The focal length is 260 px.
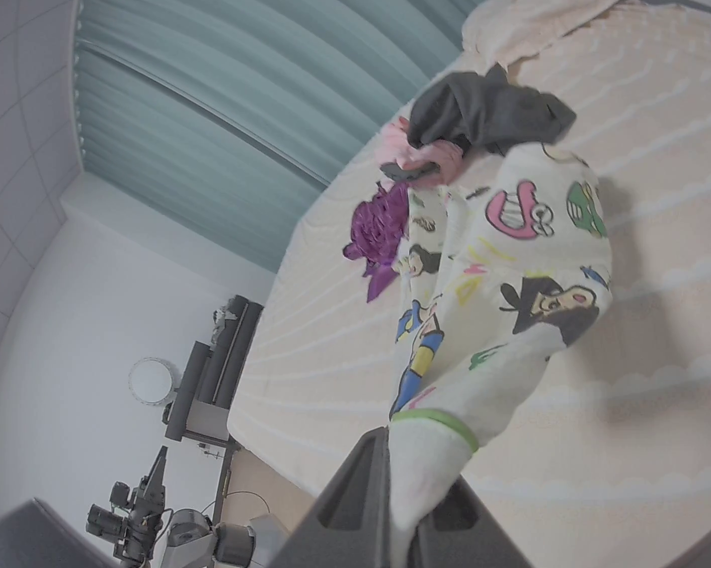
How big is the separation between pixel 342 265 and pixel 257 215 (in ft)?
6.223

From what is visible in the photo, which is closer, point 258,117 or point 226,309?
point 258,117

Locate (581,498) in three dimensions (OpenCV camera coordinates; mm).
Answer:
(162, 159, 110)

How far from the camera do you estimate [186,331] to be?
2659 mm

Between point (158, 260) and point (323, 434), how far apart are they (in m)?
2.983

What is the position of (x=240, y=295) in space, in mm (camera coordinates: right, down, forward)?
(-1285, 124, 2823)

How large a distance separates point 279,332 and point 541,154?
98.7cm

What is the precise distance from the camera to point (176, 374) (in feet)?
8.050

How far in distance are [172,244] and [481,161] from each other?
3.075m

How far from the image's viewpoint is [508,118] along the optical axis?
0.279m

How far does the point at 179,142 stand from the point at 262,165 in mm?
742

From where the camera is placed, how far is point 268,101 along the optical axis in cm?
140.8

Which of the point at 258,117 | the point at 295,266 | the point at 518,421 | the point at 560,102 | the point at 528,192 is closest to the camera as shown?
the point at 528,192

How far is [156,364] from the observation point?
92.50 inches

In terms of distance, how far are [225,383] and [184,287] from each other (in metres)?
1.214

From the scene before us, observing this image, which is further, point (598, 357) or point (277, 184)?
point (277, 184)

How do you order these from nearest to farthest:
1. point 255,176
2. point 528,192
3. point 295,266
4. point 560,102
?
1. point 528,192
2. point 560,102
3. point 295,266
4. point 255,176

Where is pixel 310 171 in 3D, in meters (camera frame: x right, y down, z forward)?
(-0.339, -0.815, 1.816)

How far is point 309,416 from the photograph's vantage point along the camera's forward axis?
1.664 feet

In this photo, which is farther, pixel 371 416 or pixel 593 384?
pixel 371 416

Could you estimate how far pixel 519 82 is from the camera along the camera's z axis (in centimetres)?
39.6

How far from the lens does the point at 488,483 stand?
17.7cm

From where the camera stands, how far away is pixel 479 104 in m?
0.285
